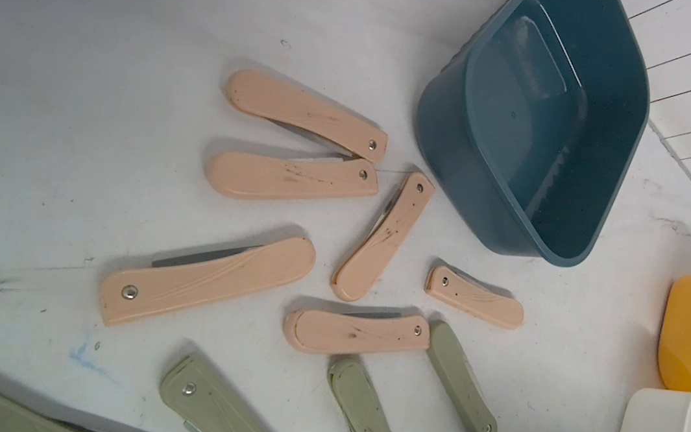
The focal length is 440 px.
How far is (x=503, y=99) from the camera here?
14.02 inches

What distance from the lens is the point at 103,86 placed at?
0.215 m

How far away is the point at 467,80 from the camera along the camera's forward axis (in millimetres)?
246

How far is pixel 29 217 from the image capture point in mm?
198

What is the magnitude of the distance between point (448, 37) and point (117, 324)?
0.280 m

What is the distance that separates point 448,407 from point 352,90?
0.698ft

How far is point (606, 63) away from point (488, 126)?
0.489ft

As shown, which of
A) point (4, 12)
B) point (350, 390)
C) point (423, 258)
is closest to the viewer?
point (4, 12)

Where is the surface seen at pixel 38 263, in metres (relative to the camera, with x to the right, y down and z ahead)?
(-0.122, 0.018, 0.198)

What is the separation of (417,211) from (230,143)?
0.124 m

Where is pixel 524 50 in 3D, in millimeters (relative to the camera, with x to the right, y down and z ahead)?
(163, -140, 376)

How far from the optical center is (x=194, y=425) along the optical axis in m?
0.213

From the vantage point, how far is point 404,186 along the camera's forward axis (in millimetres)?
288

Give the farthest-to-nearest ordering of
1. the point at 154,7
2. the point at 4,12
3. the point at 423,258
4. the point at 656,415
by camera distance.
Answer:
1. the point at 656,415
2. the point at 423,258
3. the point at 154,7
4. the point at 4,12

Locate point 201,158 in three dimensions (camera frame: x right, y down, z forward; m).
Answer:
(-0.070, -0.027, 0.233)

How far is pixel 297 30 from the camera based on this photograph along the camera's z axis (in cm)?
26.7

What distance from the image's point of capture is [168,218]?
0.223m

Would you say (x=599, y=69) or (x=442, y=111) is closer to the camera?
(x=442, y=111)

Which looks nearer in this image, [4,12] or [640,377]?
[4,12]

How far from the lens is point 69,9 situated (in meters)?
0.211

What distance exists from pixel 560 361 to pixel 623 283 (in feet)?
0.466

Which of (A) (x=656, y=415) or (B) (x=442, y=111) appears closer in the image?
(B) (x=442, y=111)

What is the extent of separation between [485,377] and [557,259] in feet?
0.343
